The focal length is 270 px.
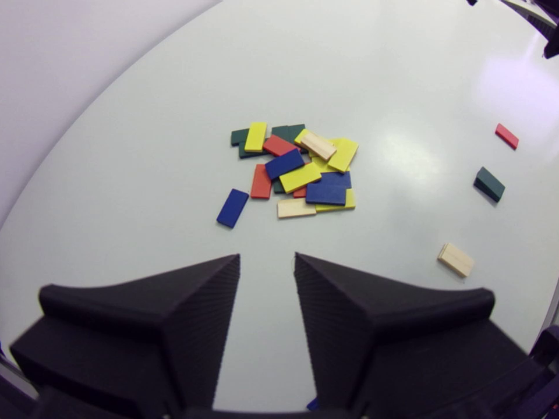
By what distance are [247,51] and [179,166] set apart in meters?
0.247

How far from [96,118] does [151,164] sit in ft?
0.779

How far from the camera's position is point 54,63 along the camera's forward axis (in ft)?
1.096

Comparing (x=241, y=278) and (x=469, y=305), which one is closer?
(x=469, y=305)

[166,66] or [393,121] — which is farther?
[166,66]

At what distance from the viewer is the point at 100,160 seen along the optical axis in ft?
1.218

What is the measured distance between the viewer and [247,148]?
0.310 m

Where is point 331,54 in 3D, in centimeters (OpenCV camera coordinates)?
(8.7, -24.9, 37.0)

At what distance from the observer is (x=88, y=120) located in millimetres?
428

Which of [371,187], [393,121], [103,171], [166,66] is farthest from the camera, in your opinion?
[166,66]

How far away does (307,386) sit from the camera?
215mm

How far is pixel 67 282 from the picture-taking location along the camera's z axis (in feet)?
0.976

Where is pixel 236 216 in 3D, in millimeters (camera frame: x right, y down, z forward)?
(-47, 8, 288)

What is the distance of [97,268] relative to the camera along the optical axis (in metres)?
0.297

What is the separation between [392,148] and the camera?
0.292 metres

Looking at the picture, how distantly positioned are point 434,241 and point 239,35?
487mm

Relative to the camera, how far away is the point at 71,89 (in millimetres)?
406

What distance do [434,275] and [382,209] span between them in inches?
3.59

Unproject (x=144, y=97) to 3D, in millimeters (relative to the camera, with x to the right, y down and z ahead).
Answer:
(-248, -204, 411)

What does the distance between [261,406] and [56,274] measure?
1.190 ft

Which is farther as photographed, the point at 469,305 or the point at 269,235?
the point at 269,235

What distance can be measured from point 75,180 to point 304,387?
473 mm

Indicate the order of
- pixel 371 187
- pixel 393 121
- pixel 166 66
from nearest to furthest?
pixel 371 187, pixel 393 121, pixel 166 66
